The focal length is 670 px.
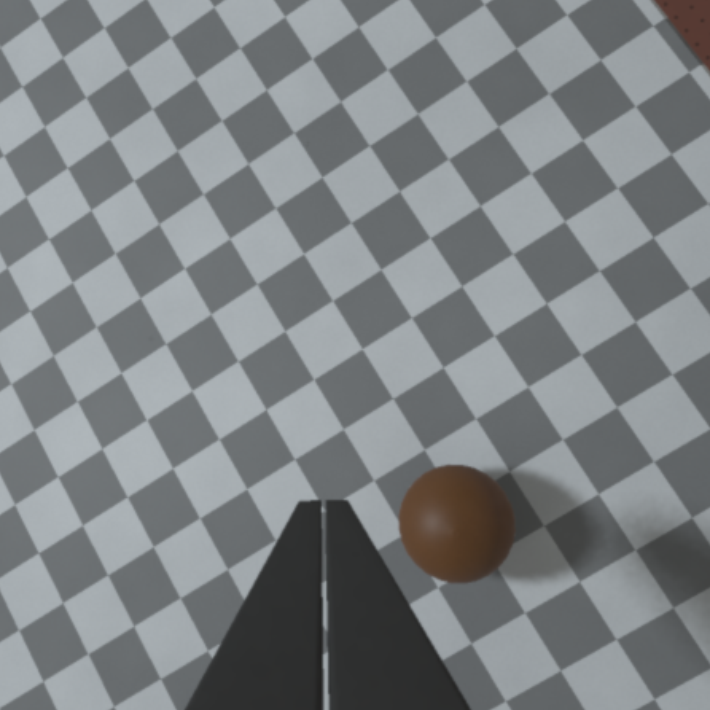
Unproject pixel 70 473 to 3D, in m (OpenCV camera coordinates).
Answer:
(-0.088, 0.036, 0.207)

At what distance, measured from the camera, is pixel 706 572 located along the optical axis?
0.584 ft

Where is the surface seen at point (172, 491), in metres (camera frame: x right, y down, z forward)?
(-0.055, 0.041, 0.201)

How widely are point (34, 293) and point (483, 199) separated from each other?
0.143 metres

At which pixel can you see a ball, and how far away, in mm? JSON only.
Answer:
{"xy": [457, 524], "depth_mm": 160}

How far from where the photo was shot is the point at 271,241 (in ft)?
0.662

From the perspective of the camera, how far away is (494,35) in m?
0.196

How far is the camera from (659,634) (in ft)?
0.586

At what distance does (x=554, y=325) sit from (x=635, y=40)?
8.4 centimetres

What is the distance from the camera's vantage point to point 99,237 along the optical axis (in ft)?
0.691

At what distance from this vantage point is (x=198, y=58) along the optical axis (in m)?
0.209

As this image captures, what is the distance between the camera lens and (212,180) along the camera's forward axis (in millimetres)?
206

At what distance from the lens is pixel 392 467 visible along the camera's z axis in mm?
192
